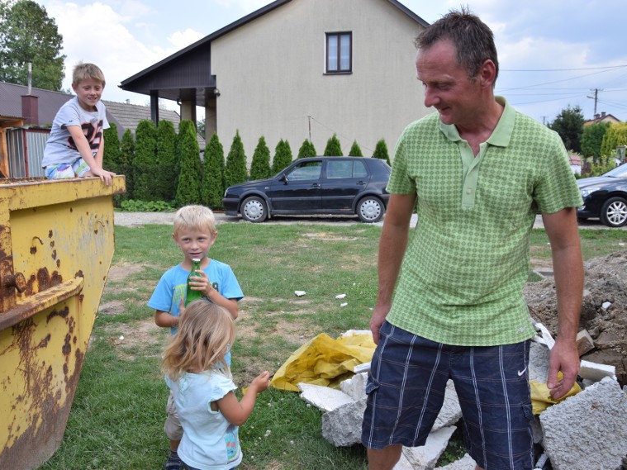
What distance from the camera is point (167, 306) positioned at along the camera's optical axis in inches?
111

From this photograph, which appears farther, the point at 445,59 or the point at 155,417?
the point at 155,417

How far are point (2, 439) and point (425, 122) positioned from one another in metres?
2.00

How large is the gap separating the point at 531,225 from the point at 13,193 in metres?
1.92

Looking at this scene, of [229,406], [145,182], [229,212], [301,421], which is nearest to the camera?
[229,406]

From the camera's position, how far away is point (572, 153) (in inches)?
1395

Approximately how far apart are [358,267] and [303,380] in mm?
4170

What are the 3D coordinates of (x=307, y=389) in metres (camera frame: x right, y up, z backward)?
(-0.04, -0.96, -3.64)

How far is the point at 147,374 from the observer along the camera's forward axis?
13.5 ft

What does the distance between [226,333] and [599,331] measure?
2.45m

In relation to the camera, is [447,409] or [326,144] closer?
[447,409]

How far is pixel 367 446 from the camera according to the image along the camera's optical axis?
2.19 metres

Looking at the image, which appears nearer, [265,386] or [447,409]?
[265,386]

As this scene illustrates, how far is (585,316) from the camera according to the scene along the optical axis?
151 inches

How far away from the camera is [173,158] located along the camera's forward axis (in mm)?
17407

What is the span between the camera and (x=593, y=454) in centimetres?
281

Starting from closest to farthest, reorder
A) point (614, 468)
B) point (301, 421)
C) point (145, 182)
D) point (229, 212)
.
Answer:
1. point (614, 468)
2. point (301, 421)
3. point (229, 212)
4. point (145, 182)

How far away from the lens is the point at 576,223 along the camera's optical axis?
2031mm

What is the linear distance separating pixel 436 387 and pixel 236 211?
1232 centimetres

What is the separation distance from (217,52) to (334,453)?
18.8 m

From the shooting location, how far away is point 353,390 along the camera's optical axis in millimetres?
3432

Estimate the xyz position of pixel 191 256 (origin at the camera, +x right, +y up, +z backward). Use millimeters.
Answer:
(-592, -104, -2828)

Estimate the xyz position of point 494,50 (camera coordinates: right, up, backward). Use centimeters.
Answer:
(59, 60, -191)
